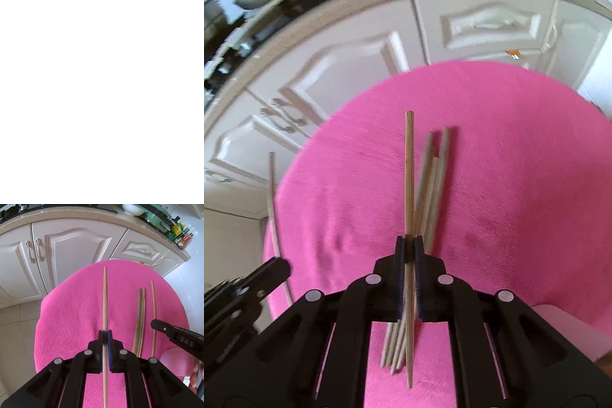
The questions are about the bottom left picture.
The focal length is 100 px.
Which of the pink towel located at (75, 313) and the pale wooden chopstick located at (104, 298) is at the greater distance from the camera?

The pink towel.

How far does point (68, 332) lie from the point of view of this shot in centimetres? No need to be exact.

Approximately 16 cm.

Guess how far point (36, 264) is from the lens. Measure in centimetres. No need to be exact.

Approximately 38 cm.

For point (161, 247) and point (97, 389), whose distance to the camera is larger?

Point (161, 247).

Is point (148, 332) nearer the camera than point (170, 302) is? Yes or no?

Yes.

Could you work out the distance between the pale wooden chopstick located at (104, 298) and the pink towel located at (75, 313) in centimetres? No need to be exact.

Approximately 7 cm.

